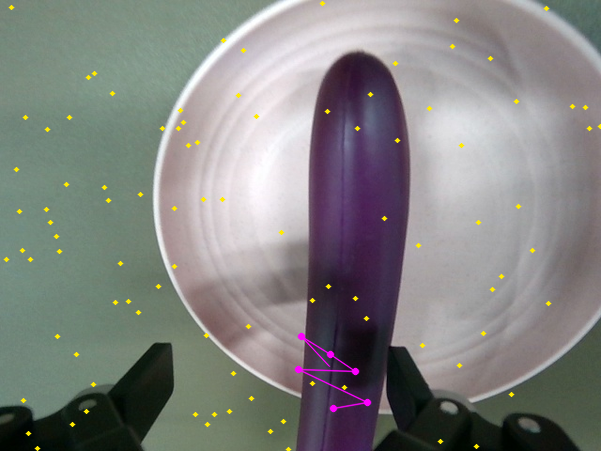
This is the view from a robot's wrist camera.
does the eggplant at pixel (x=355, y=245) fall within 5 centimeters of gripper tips No
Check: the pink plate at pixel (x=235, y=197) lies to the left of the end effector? Yes
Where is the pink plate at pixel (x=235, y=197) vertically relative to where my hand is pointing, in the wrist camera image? Offset is 7.6 centimeters up.
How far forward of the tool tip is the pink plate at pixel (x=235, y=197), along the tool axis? Looks like 1.5 centimeters.
